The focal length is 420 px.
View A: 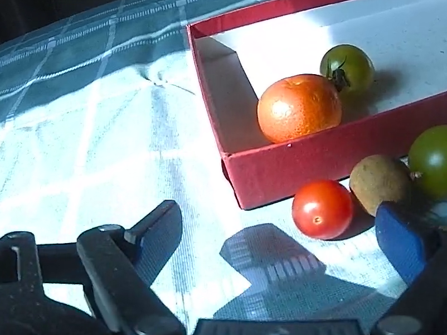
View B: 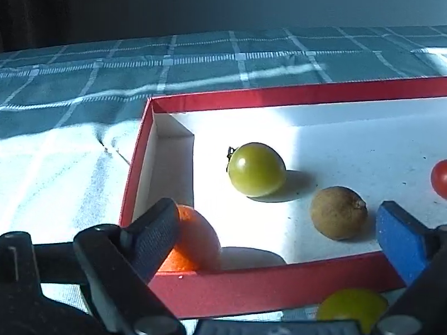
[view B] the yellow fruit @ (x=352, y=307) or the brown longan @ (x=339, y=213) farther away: brown longan
